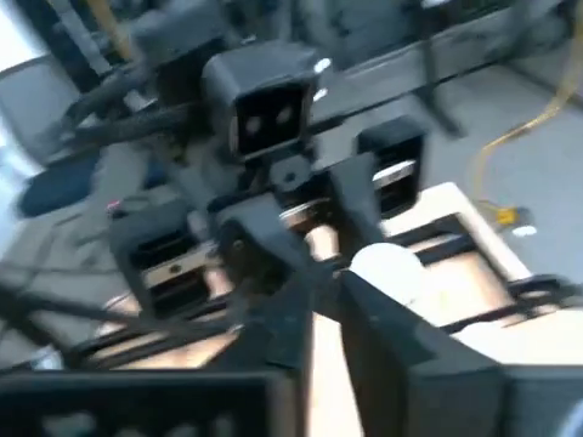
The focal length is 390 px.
What is the depth separation between pixel (446, 329) and pixel (486, 90), the farther of the two? Give it in cm. Just the number. Answer: 205.1
